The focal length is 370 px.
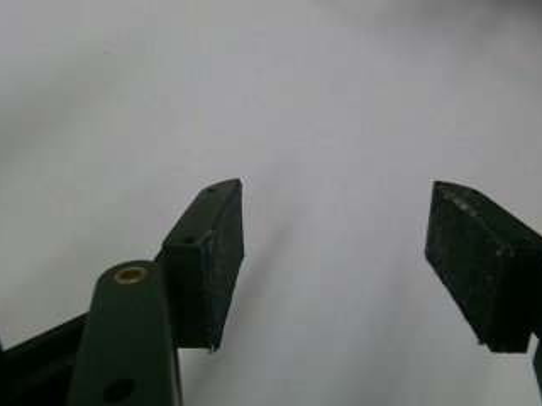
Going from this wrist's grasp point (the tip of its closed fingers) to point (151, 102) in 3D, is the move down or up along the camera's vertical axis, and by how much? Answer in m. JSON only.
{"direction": "up", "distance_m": 0.049}

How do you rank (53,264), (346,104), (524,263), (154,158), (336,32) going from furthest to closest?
(336,32), (346,104), (154,158), (53,264), (524,263)

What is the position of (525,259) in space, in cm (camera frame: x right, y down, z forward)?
(4.9, 1.1, 6.7)

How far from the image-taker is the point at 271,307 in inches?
5.89

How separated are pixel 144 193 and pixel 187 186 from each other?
17 mm

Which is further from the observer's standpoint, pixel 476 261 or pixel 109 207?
pixel 109 207

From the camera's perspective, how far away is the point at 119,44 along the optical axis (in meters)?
0.187

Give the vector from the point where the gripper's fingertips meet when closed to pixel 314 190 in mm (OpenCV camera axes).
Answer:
(2, -8, 65)

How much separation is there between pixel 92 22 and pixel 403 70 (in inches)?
6.83

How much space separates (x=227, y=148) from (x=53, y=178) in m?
0.072

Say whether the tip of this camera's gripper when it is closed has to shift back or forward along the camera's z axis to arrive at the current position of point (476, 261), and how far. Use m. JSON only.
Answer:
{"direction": "back", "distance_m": 0.032}

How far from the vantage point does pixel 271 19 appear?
215 mm

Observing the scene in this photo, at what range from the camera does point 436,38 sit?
9.44 inches

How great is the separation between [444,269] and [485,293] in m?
0.020

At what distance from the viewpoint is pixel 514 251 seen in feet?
0.219

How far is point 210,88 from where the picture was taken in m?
0.187

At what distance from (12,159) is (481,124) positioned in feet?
0.795

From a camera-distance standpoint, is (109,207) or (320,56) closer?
(109,207)

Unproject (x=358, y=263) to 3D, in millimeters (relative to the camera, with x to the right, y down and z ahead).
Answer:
(40, 27, 164)

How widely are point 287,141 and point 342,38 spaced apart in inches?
3.43

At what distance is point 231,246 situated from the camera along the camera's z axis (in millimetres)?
96

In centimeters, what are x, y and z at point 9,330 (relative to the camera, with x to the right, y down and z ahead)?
(-8.8, 4.3, 13.1)

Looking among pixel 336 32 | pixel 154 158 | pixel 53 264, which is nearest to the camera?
pixel 53 264

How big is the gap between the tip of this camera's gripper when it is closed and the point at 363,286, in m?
0.065

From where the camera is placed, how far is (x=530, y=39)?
26.1 centimetres

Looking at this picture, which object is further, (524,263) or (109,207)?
(109,207)

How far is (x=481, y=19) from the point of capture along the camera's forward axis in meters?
0.258
